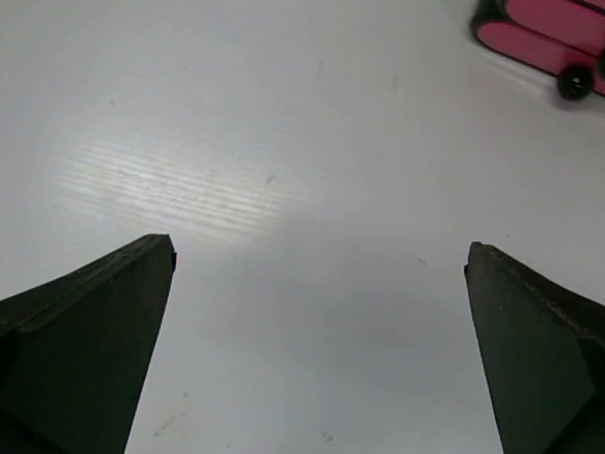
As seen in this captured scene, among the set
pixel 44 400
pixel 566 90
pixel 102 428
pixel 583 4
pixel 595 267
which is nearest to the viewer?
pixel 44 400

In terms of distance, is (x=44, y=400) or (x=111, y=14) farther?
(x=111, y=14)

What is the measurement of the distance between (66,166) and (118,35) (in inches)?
4.49

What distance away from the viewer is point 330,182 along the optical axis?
45.2 centimetres

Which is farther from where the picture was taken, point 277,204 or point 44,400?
point 277,204

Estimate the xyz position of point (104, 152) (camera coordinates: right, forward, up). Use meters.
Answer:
(-0.158, 0.445, 0.060)

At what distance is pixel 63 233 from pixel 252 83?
0.191 m

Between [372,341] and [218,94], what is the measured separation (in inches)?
9.37

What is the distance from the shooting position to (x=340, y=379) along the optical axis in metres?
0.451

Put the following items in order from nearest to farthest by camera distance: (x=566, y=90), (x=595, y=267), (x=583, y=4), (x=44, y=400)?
(x=44, y=400) < (x=583, y=4) < (x=566, y=90) < (x=595, y=267)

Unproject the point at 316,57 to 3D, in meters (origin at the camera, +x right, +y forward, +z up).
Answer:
(0.012, 0.453, 0.142)

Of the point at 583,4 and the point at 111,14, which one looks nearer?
the point at 583,4

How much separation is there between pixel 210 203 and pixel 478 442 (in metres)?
0.295

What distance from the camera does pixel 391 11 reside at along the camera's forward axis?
1.495 feet

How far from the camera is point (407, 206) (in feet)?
1.491

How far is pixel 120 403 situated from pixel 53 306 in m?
0.037

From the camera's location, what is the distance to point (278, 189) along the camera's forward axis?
451 millimetres

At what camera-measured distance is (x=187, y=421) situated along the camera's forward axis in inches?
17.59

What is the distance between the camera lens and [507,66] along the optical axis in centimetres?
45.9

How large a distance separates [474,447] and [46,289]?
1.416ft

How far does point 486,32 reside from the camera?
16.91 inches

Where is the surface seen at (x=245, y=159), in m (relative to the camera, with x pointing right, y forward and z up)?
(-0.046, 0.450, 0.055)

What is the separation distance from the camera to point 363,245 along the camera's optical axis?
1.486ft
